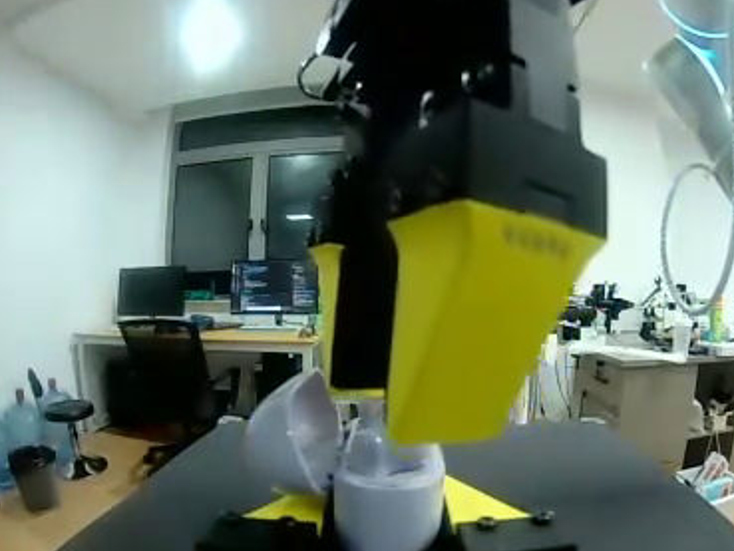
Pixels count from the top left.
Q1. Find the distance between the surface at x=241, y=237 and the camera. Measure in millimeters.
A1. Around 3221 millimeters.

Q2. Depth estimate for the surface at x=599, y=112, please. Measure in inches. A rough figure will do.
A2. Around 105 inches.

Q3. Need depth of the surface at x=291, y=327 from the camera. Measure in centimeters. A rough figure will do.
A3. Around 251 centimeters.

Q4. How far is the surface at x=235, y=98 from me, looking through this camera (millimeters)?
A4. Around 3110 millimeters.

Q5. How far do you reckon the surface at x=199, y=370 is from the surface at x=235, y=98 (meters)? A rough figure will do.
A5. Around 2.34 meters.

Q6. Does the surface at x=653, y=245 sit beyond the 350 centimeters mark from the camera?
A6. No.

